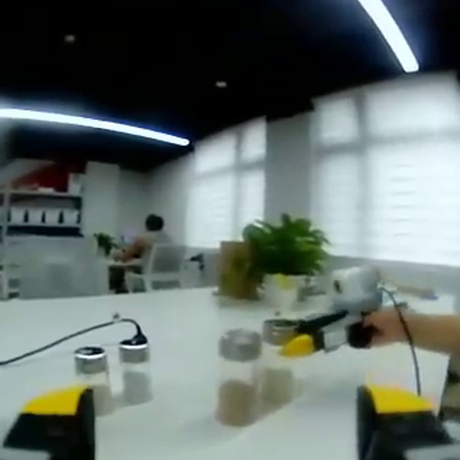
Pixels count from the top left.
The answer for where the potted plant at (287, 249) is vertically in the image relative to the bottle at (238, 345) is up.
In distance from the camera, the bottle compared with the potted plant is closer.
